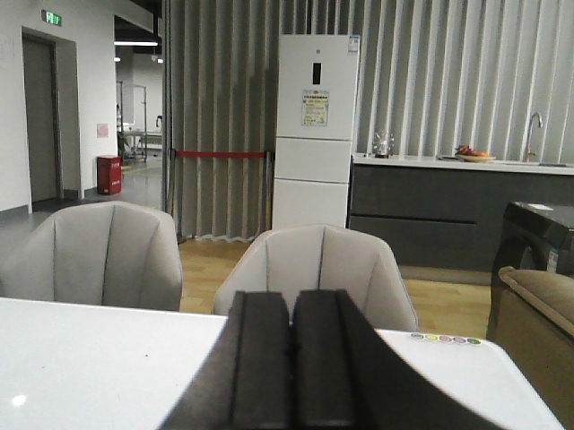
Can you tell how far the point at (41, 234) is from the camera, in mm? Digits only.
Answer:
1220
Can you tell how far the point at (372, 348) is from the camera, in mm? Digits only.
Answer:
87
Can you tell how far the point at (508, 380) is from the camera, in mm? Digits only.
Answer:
773
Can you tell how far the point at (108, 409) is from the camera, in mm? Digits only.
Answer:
647
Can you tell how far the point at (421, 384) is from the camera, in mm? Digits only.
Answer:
76
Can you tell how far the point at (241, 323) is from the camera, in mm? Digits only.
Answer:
97
